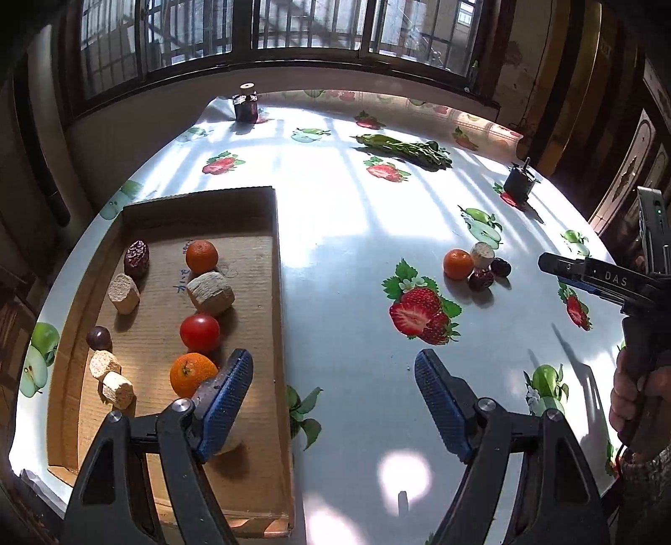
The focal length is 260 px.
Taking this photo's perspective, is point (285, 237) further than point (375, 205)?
No

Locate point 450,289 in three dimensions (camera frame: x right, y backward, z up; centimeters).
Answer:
(11.3, -23.4, -0.7)

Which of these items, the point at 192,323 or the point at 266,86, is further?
the point at 266,86

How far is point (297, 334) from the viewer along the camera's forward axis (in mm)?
193

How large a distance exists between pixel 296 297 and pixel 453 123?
24.85 inches

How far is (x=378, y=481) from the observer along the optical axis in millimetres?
130

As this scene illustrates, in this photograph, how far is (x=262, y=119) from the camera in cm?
50.1

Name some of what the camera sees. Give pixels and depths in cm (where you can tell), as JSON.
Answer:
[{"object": "white cloth", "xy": [361, 235], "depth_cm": 26.7}, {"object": "shallow cardboard tray", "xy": [256, 217], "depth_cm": 26.0}, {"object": "red date", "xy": [136, 258], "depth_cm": 19.1}, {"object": "red tomato", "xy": [200, 332], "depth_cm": 15.4}, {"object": "dark grape", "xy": [99, 336]}]

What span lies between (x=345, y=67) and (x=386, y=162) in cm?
88.6

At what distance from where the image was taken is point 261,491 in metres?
0.118

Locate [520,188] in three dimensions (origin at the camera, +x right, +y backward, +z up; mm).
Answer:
(352, -370, 179)

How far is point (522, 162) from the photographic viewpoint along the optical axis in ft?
1.726

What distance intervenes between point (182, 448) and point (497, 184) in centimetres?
57.4

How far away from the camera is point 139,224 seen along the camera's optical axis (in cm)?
23.4

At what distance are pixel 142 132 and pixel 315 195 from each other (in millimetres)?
1407

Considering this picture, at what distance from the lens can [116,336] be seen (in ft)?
0.535

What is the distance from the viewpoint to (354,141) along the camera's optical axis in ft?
1.431
